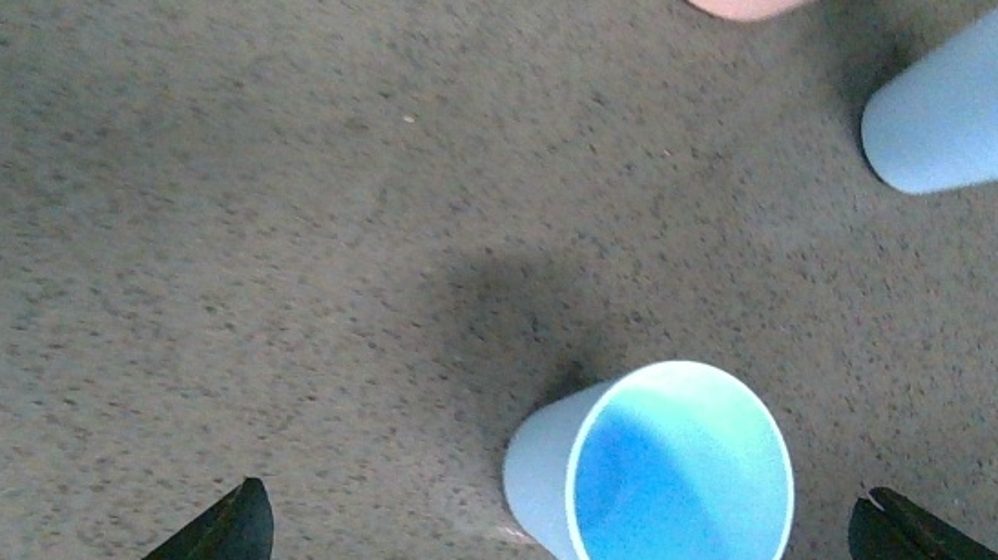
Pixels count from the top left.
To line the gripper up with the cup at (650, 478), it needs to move 0.050 metres right.
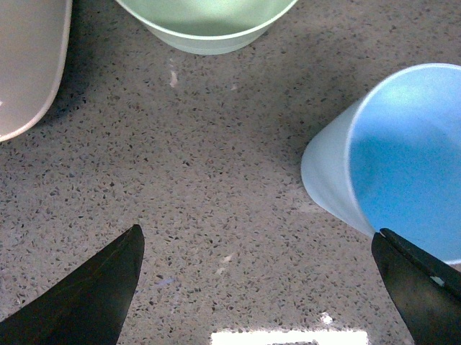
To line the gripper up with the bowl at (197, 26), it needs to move 0.030 metres left.
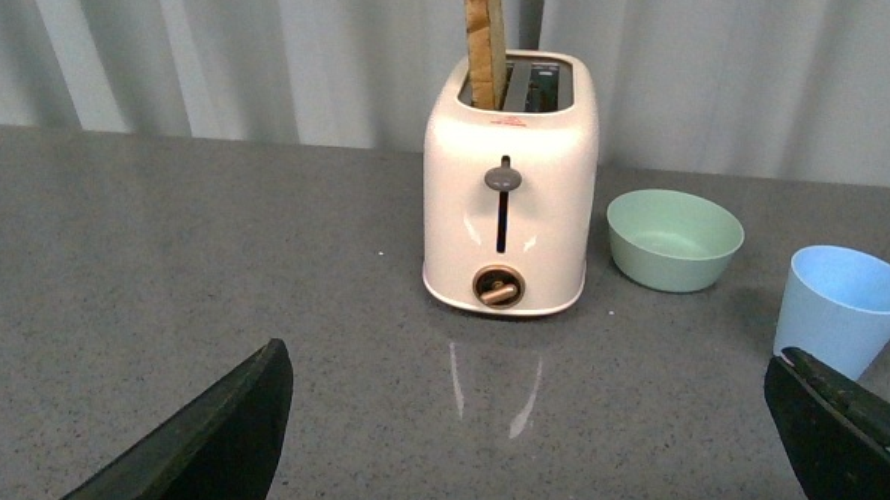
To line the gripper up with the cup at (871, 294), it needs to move 0.281 metres right.
